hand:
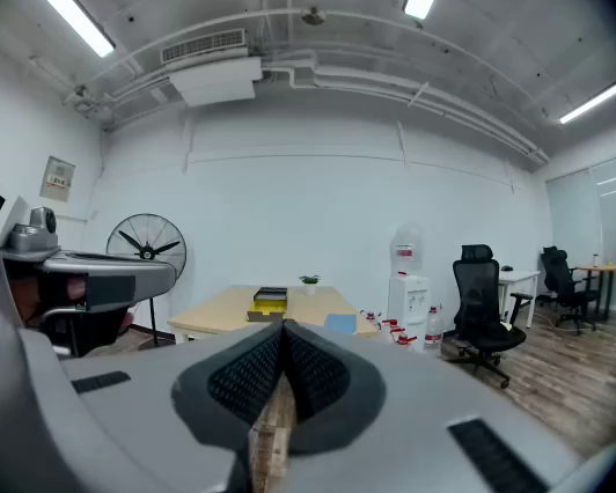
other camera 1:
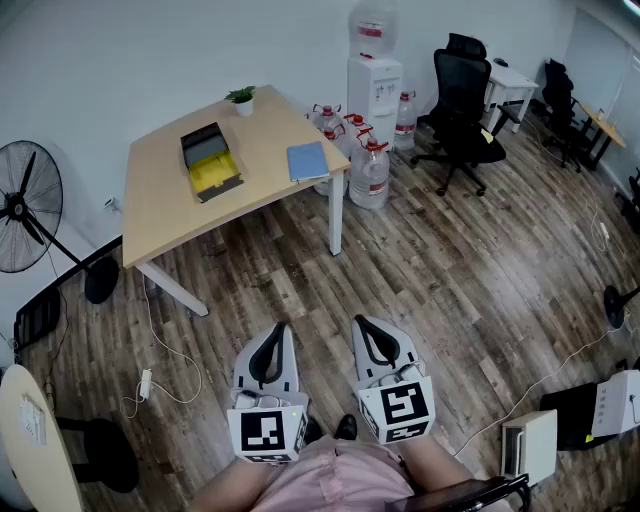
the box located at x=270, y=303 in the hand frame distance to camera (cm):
101
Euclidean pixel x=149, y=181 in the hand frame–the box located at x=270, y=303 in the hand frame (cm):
208
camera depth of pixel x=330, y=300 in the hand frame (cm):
123
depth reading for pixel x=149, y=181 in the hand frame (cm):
152
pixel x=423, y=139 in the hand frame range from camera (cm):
182
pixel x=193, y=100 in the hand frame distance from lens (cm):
131
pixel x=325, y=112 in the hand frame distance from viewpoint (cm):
174
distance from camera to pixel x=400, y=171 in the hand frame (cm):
178
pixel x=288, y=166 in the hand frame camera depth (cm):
168
